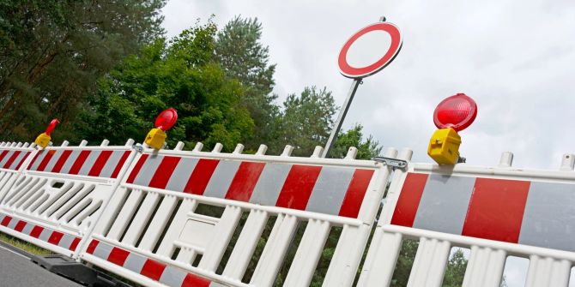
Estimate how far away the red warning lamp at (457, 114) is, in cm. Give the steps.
Opposite edges: (433, 112), (477, 112)
Actual size ≈ 29.3 cm
Size in the image = 477 − 433 = 44 px
Focal length ≈ 390 px
Depth = focal length × actual size / size in the image = 390 × 29.3 / 44 = 259.7 cm
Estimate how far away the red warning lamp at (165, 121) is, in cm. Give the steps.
Opposite edges: (172, 107), (162, 130)
Actual size ≈ 30.9 cm
Size in the image = √((172 − 162)² + (130 − 107)²) = 25 px
Depth = focal length × actual size / size in the image = 390 × 30.9 / 25 = 482.0 cm
